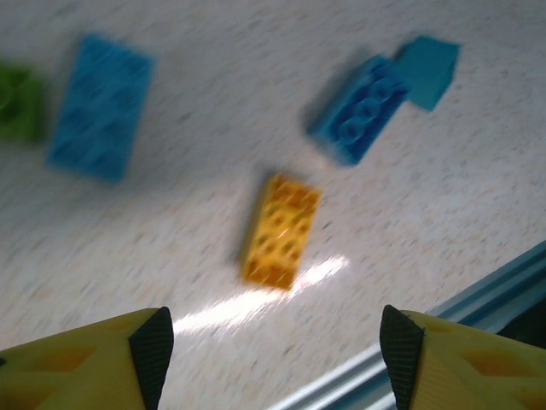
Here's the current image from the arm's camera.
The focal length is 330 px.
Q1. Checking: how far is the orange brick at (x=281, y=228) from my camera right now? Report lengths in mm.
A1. Approx. 187 millimetres

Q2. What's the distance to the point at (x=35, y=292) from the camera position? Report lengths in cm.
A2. Approx. 16.7 centimetres

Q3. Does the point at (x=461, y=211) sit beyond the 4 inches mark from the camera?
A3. Yes

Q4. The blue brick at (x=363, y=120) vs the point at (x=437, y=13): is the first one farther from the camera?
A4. No

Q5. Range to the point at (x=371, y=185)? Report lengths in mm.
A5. Approx. 228 millimetres

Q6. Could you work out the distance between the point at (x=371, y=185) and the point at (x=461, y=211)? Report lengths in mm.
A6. Approx. 86 millimetres

